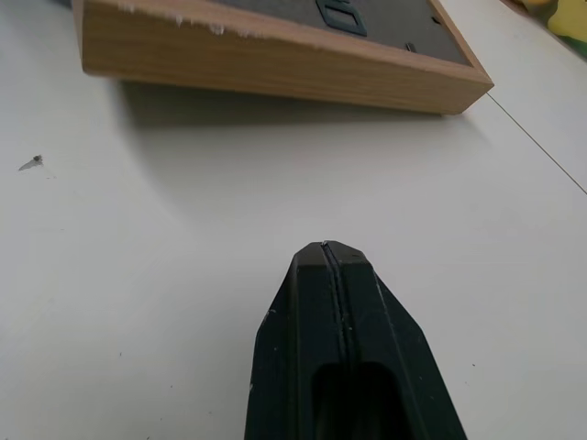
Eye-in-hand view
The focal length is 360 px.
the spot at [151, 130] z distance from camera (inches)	4.8
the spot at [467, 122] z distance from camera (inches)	8.4
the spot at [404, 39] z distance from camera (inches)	6.3
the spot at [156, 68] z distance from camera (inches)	4.0
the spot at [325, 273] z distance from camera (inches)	2.9
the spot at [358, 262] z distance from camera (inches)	3.0
